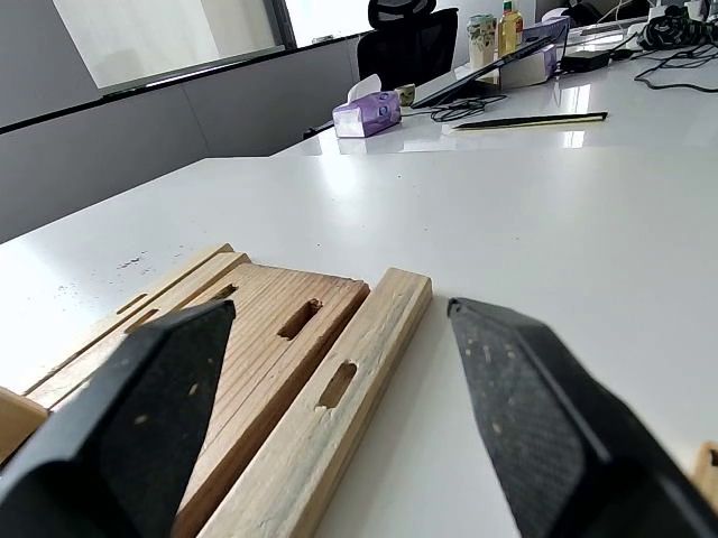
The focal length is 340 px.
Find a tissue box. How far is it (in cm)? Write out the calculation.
Location: (373, 112)
Edges: (335, 128), (399, 103)
Apparent span = √((399 − 335)² + (128 − 103)²) = 69 px
Actual span ≈ 14.5 cm
Distance = focal length × actual span ÷ apparent span = 340 × 14.5 ÷ 69 = 71.4 cm
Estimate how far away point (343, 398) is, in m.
0.170
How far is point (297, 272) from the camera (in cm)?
27.3
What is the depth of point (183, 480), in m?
0.077
